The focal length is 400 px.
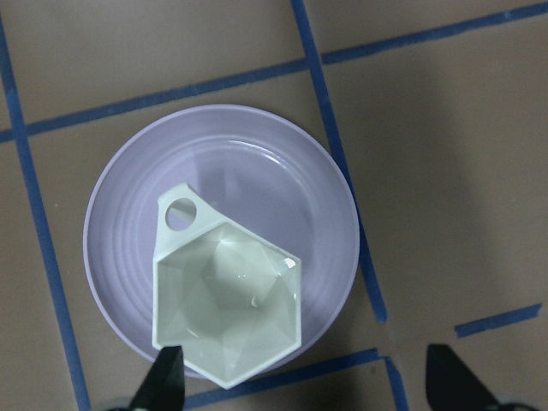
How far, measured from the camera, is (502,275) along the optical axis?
0.32 m

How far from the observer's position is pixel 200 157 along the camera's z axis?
30.8 cm

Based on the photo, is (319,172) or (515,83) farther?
(515,83)

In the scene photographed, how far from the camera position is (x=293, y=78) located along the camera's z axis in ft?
1.04

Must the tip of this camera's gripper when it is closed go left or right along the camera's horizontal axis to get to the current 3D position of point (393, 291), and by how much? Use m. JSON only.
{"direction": "right", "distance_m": 0.080}

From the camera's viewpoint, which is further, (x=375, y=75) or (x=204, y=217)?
(x=375, y=75)

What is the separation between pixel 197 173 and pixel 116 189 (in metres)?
0.06

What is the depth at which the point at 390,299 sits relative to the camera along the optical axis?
31.4cm

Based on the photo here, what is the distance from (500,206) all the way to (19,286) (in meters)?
0.39

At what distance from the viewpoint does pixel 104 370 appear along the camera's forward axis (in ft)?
1.00

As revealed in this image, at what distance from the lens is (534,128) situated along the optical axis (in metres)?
0.32

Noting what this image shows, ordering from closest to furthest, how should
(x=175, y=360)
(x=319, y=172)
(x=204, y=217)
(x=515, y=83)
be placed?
(x=175, y=360) → (x=204, y=217) → (x=319, y=172) → (x=515, y=83)

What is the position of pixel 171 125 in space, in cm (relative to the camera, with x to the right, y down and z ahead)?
(-7.9, -5.9, 29.6)

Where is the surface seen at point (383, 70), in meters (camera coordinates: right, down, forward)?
(0.085, -0.109, 0.320)

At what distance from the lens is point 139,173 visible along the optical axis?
0.30 m

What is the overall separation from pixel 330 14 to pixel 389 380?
29.6 cm

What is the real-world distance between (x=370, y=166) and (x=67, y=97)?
0.25 metres

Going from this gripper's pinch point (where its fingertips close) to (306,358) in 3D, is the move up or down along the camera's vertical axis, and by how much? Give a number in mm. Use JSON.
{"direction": "down", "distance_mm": 62}

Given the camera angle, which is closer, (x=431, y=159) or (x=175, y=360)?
(x=175, y=360)

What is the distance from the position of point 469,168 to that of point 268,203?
0.17 metres

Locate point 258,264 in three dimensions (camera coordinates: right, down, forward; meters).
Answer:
(-0.015, 0.046, 0.304)

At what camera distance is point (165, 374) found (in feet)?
0.40

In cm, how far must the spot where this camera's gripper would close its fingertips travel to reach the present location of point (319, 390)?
17.3

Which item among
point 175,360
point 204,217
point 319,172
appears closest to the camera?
point 175,360

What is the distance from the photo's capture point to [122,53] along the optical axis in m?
0.31

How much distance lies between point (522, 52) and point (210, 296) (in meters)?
0.32

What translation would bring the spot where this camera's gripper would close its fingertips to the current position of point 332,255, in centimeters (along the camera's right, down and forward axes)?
(3.0, -2.0, 14.0)
